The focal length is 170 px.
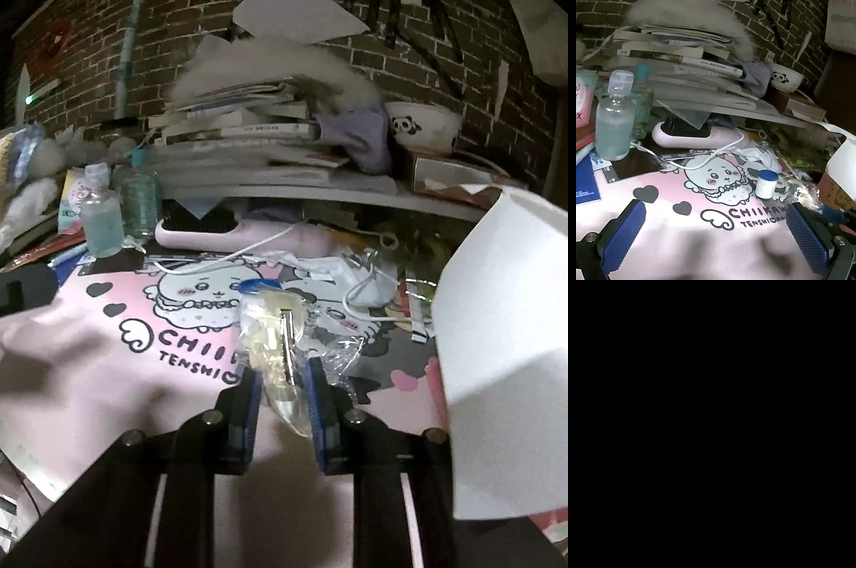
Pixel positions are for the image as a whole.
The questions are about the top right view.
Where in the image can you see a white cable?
(710, 158)

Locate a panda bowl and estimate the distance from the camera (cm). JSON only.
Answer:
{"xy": [786, 79], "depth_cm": 38.7}

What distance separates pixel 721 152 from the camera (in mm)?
311

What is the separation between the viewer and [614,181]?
0.162m

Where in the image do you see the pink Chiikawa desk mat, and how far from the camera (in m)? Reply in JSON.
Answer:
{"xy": [686, 256], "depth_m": 0.125}

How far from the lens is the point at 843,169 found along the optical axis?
0.212 meters

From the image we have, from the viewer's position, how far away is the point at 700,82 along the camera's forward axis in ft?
1.002

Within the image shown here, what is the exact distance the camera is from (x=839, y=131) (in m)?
0.260

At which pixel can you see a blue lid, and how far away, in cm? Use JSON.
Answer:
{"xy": [768, 174], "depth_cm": 24.1}

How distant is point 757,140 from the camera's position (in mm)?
390

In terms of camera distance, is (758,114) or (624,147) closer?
(624,147)

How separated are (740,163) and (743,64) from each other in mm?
224

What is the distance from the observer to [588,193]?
0.432 feet

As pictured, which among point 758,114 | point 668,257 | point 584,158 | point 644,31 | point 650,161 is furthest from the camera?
point 758,114

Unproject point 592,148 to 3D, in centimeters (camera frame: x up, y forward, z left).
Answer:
(-0.7, 17.8, 15.8)

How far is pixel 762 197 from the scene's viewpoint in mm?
235

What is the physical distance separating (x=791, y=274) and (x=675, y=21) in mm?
493

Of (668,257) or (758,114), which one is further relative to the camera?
(758,114)

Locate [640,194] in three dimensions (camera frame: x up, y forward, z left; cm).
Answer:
(-5.8, 16.6, 8.1)

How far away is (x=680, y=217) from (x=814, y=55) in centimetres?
93.5

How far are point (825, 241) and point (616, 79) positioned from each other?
0.213 m

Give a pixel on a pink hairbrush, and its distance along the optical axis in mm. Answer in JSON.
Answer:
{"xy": [698, 135], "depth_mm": 272}
